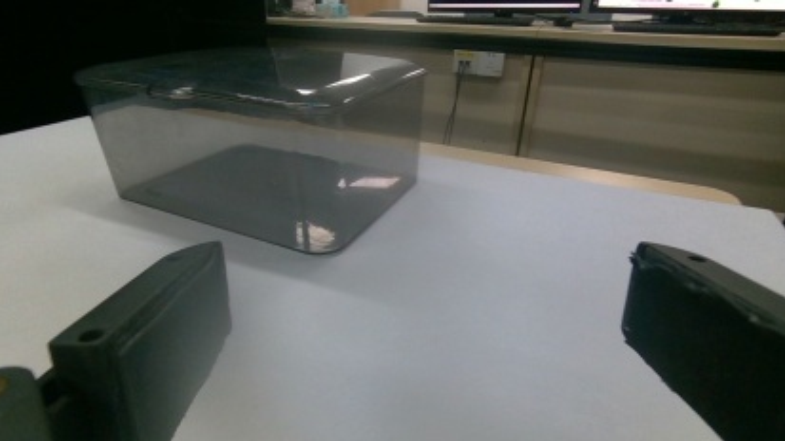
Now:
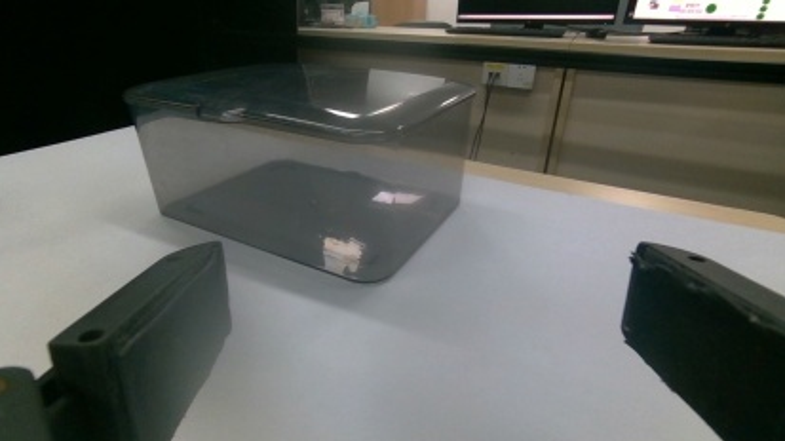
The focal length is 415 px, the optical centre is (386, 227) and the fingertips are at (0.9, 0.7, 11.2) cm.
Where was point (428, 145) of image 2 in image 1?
[379, 121]
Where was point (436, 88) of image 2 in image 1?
[390, 66]
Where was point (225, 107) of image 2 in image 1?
[175, 85]
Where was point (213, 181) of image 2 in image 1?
[170, 162]
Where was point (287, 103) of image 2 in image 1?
[237, 81]
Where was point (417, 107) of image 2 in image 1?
[367, 83]
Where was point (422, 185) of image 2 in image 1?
[376, 162]
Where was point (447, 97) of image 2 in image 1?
[400, 75]
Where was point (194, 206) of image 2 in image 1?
[154, 189]
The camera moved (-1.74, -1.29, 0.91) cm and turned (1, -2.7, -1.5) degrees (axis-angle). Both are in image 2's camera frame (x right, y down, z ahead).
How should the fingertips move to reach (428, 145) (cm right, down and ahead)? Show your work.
In image 1: (379, 121)
Lens distortion: small
Corrected for the turn = (379, 121) rotated by (-1, 2.7, 1.5) degrees = (401, 129)
Shift in x = 401 - 428 = -27 px
Pixels from centre = 401 - 386 = 15 px
Depth = (focal length * move right - pixels from centre * move ahead) / shift = (415 * (-1.74) - 15 * 0.91) / (-27) = (-722.1 - 13.65) / (-27) = -735.75 / (-27) = 27.2 cm
Right of the camera = (x - centre x) * depth / focal length = (428 - 386) * 27.2 / 415 = 2.8 cm
Down from the camera = (y - centre y) * depth / focal length = (145 - 227) * 27.2 / 415 = -5.4 cm
Offset = (right, down, depth) - fingertips = (2.8, -5.4, 27.2) - (0.9, 0.7, 11.2) = (1.9, -6.1, 16.0) cm
If I closed now, would that point be between the fingertips? no
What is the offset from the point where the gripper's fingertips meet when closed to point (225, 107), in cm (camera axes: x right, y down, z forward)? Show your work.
In image 1: (175, 85)
Lens distortion: small, but there's too little parallax to triangulate reliably
Depth ≈ 25.8 cm
Right of the camera = (x - centre x) * depth / focal length = (225 - 386) * 25.8 / 415 = -10.0 cm
Down from the camera = (y - centre y) * depth / focal length = (107 - 227) * 25.8 / 415 = -7.5 cm
Offset = (right, down, depth) - fingertips = (-10.0, -7.5, 25.8) - (0.9, 0.7, 11.2) = (-10.9, -8.2, 14.6) cm
If I closed now, would that point be between the fingertips? no
